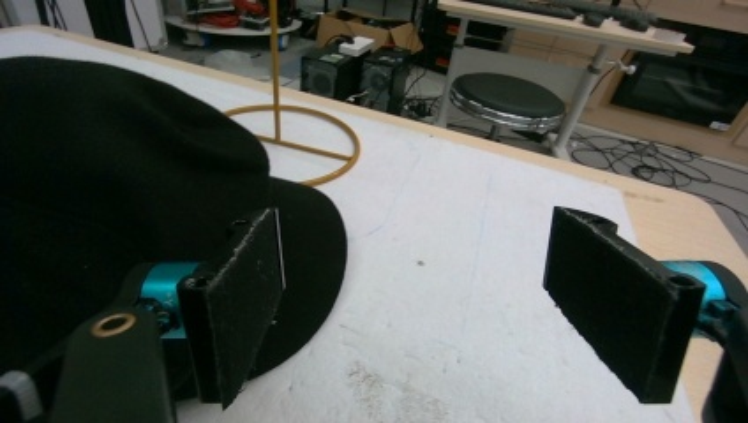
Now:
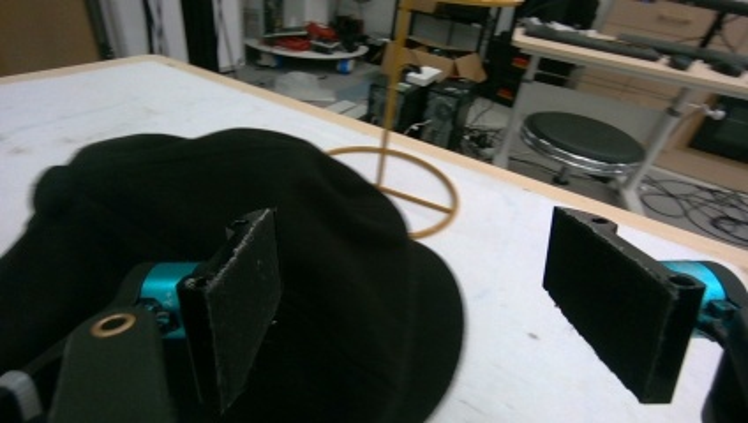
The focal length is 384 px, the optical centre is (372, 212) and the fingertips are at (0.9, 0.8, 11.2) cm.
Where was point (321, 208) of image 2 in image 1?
[136, 129]
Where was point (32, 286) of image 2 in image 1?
out of view
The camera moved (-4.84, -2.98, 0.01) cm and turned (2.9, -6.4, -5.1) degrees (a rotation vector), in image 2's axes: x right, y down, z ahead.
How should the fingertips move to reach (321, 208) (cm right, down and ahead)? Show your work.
Match in image 1: (136, 129)
Lens distortion: small
Without the rotation = (136, 129) rotated by (-2.9, 6.4, 5.1) degrees = (200, 136)
Shift in x = 200 - 321 = -121 px
Pixels from centre = 200 - 372 = -172 px
Depth = (focal length * move right - pixels from centre * move ahead) / shift = (384 * (-4.84) - (-172) * 0.01) / (-121) = (-1858.56 - (-1.72)) / (-121) = -1856.84 / (-121) = 15.3 cm
Right of the camera = (x - centre x) * depth / focal length = (321 - 372) * 15.3 / 384 = -2.0 cm
Down from the camera = (y - centre y) * depth / focal length = (208 - 212) * 15.3 / 384 = -0.2 cm
From the fingertips = (right, down, depth) - fingertips = (-2.0, -0.2, 15.3) - (0.9, 0.8, 11.2) = (-2.9, -1.0, 4.1) cm
Between the fingers? no
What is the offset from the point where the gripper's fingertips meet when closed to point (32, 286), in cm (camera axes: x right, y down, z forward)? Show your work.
Match in image 1: out of view, so can't triangulate
Depth by eye ~ 13.0 cm
Right of the camera = (x - centre x) * depth / focal length = (32 - 372) * 13.0 / 384 = -11.5 cm
Down from the camera = (y - centre y) * depth / focal length = (286 - 212) * 13.0 / 384 = 2.5 cm
From the fingertips = (right, down, depth) - fingertips = (-11.5, 2.5, 13.0) - (0.9, 0.8, 11.2) = (-12.4, 1.7, 1.8) cm
Between the fingers? no
